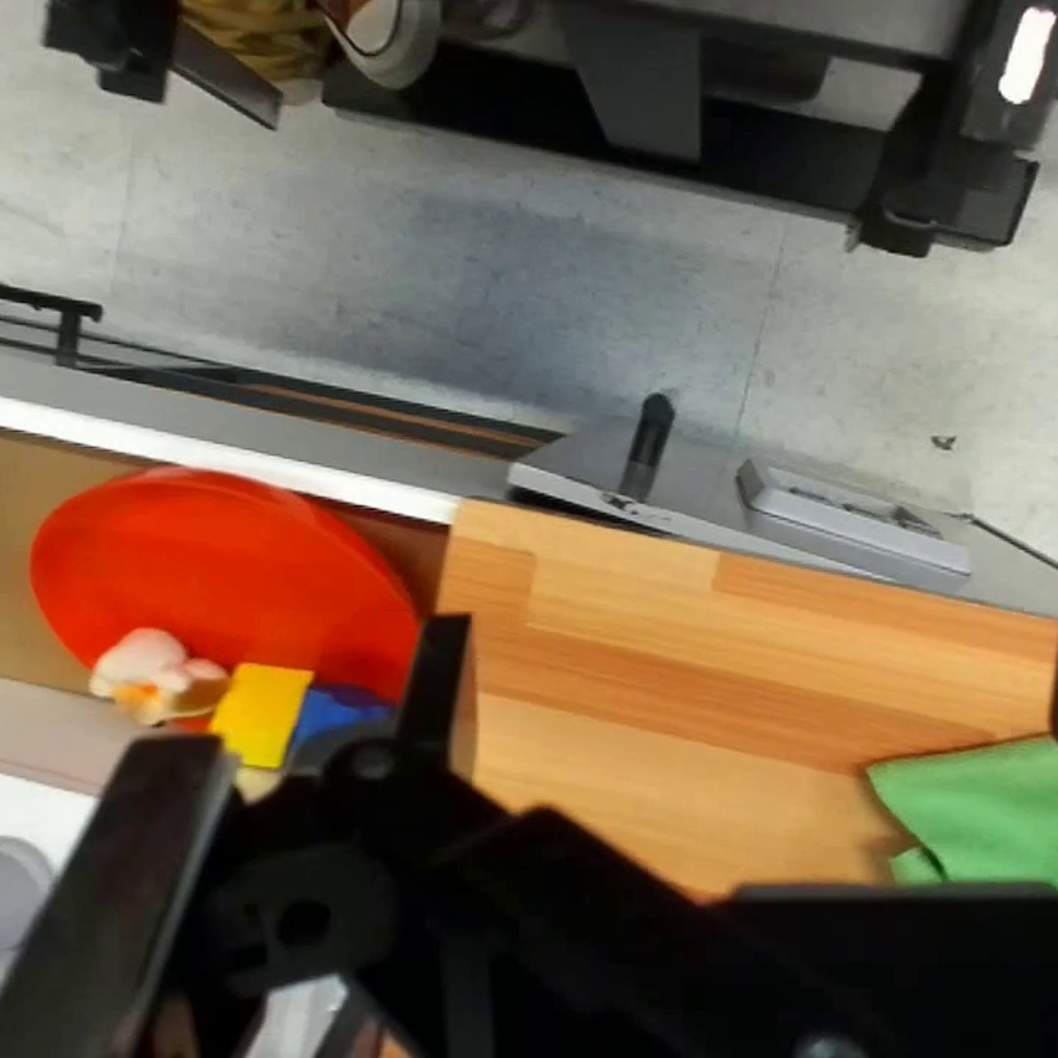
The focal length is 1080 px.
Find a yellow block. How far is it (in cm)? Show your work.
Location: (259, 710)
Opposite edges: (224, 697), (296, 725)
Size in pixels = √((296 - 224)² + (725 - 697)²) = 77 px
True size ≈ 4.0 cm
Depth = focal length × true size / size in pixels = 1080 × 4.0 / 77 = 56.1 cm
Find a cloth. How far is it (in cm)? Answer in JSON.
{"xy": [1004, 810], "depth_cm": 41.4}
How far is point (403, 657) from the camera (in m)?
0.51
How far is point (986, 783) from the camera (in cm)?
41.5
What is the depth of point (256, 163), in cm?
100.9
